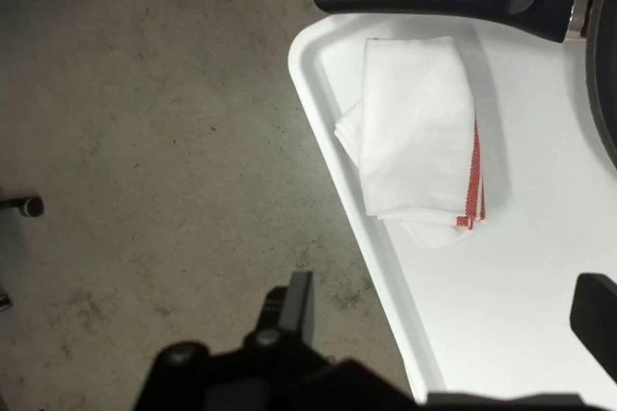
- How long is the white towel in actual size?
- It's about 7 in long.
